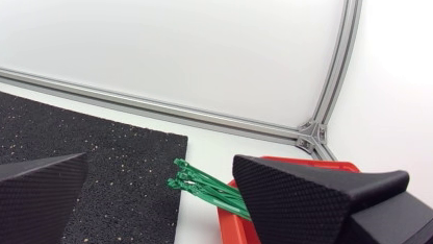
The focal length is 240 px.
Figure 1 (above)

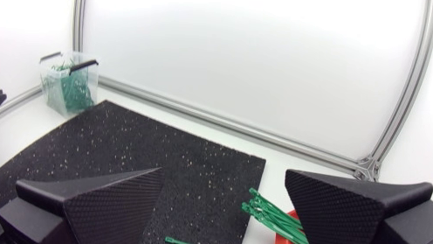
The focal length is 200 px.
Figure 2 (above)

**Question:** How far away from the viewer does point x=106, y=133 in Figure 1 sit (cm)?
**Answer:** 45.5 centimeters

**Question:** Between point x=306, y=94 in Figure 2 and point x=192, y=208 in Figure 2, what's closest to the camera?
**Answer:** point x=192, y=208 in Figure 2

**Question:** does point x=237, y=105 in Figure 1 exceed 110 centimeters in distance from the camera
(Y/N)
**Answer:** N

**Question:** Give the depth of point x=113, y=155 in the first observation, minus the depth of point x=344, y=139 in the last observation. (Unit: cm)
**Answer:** -14.4 centimeters

